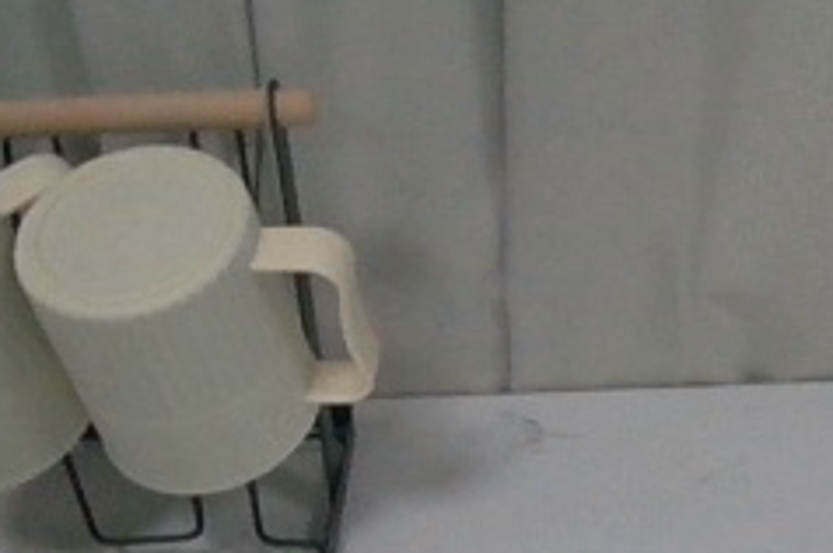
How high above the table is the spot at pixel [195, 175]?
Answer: 169mm
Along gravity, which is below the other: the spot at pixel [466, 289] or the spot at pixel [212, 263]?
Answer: The spot at pixel [466, 289]
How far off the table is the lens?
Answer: 334mm
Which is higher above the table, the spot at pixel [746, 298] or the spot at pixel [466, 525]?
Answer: The spot at pixel [746, 298]
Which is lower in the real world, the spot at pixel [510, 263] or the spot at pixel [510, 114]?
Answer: The spot at pixel [510, 263]
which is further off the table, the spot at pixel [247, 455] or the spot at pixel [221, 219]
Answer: The spot at pixel [221, 219]
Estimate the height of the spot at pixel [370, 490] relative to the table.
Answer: 0mm
